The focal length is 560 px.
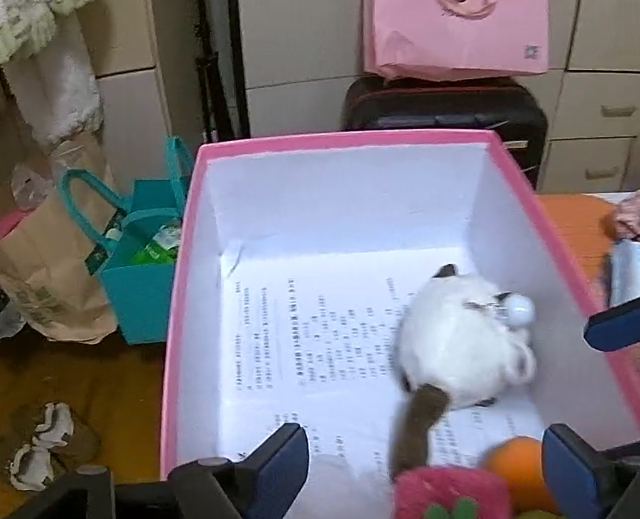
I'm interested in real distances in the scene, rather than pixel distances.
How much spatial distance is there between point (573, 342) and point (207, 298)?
0.718ft

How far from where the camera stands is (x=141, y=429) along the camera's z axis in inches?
42.44

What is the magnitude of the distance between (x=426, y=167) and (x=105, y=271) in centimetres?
68.6

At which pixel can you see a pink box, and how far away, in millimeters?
(558, 282), 287 millimeters

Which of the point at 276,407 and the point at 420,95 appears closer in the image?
the point at 276,407

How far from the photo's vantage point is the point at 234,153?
0.373 meters

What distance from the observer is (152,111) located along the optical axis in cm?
116.6

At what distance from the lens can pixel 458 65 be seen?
89.9 cm

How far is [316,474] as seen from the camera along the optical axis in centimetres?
30.2

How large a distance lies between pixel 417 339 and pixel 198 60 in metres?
1.106

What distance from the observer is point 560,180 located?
131.2 cm

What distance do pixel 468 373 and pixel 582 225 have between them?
0.254 metres

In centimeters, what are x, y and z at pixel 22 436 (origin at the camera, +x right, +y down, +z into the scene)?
(-64.4, 34.9, 101.3)

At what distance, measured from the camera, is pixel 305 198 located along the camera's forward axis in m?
0.401

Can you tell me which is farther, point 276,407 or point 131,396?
point 131,396

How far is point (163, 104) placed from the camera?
3.799ft

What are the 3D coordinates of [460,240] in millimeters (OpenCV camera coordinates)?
(111, -16, 433)

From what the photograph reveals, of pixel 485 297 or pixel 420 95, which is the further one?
pixel 420 95

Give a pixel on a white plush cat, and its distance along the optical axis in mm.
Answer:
(458,344), 292 mm
